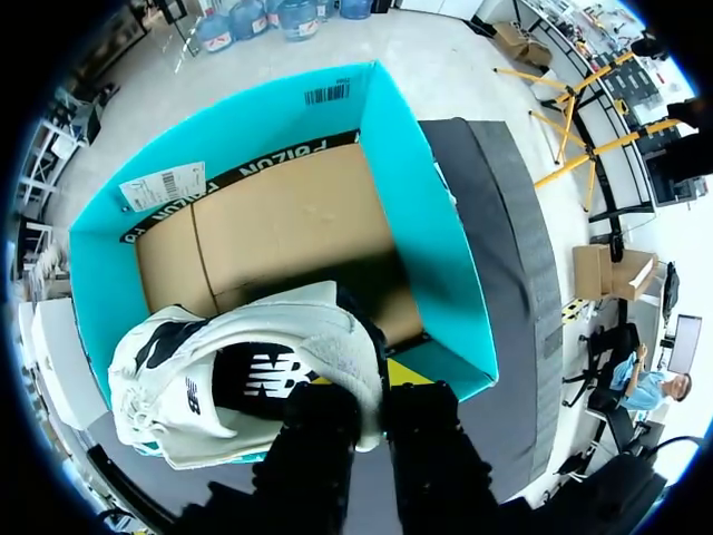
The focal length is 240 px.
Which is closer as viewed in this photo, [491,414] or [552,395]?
[491,414]

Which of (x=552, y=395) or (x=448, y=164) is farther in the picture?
(x=552, y=395)

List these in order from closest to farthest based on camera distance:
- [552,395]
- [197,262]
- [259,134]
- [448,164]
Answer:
[259,134], [197,262], [448,164], [552,395]

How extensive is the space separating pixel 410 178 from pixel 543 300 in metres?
0.340

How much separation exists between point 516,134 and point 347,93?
168.3 centimetres

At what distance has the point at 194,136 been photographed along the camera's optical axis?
13.5cm

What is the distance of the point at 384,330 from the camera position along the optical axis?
28.9 centimetres

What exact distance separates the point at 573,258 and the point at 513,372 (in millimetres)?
1603

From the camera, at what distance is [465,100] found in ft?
3.800

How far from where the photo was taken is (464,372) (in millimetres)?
176

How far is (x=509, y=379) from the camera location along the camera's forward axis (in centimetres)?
33.0

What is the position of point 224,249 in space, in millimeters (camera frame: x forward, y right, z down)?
(259, -193, -33)

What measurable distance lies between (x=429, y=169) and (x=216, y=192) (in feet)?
0.913

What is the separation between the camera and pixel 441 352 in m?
0.230

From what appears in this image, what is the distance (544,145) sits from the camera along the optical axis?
1248 mm

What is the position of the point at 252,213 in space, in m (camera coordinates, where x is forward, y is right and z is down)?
(0.264, -0.154, -0.078)

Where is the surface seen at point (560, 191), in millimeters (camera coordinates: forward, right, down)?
(1249, 1401, -623)

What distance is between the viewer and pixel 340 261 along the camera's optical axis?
282 mm

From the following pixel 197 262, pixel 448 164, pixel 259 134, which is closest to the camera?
pixel 259 134

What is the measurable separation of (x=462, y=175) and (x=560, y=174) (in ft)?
4.118

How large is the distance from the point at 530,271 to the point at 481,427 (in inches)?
11.45

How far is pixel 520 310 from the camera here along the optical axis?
329 mm

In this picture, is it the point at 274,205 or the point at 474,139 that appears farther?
the point at 474,139
